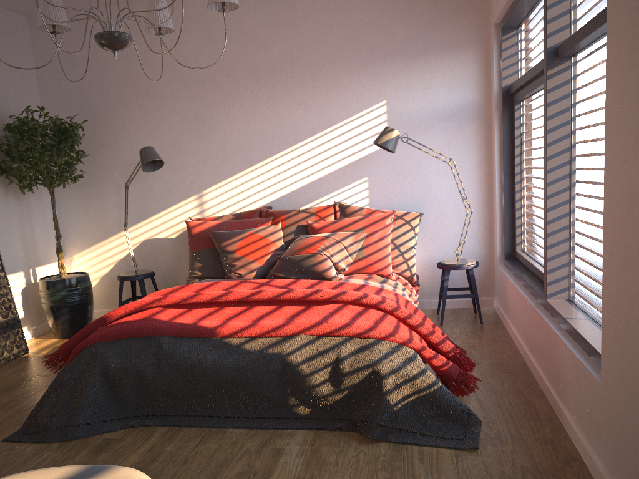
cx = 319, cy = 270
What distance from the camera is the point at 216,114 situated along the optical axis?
5036 mm

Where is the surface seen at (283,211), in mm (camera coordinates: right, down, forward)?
(-314, -509, 4838)

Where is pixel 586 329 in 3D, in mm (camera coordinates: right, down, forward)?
(1263, 280, 2616)

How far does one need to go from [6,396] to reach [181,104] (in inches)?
113

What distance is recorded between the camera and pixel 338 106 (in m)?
4.85

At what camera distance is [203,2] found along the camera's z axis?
487 centimetres

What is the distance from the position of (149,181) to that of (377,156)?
2.17m

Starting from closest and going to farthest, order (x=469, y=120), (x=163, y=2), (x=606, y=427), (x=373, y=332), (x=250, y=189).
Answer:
(x=606, y=427) < (x=373, y=332) < (x=163, y=2) < (x=469, y=120) < (x=250, y=189)

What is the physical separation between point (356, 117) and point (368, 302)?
2.34 metres

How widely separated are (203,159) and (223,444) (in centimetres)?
311

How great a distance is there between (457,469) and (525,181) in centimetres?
262

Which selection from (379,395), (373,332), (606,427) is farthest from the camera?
(373,332)

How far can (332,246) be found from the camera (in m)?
4.12

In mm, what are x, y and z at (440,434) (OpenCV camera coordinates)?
(577, 782, 2625)

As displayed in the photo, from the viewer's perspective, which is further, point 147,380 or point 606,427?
point 147,380

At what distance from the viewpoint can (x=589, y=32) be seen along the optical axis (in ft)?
7.96

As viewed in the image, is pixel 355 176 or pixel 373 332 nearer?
pixel 373 332

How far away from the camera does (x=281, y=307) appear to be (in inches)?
125

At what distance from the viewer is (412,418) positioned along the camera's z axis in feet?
8.77

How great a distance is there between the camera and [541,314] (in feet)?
10.2

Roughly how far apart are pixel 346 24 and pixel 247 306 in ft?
9.25

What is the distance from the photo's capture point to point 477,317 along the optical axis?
4638 millimetres
